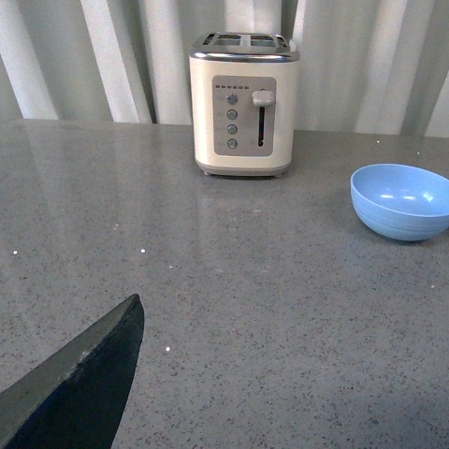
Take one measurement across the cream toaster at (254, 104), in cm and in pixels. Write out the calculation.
Real size ≈ 14.3 cm
Edge pixels: (192, 102), (295, 106)
Apparent size = sqrt((295 - 192)^2 + (106 - 102)^2) = 103 px
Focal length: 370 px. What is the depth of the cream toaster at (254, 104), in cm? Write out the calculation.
Depth = focal length * real size / apparent size = 370 * 14.3 / 103 = 51.4 cm
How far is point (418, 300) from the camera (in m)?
0.366
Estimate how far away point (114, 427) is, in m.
0.086
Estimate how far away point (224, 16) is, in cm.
67.2
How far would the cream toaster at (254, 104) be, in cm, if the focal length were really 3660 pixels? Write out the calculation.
Depth = focal length * real size / apparent size = 3660 * 14.3 / 103 = 508.1 cm
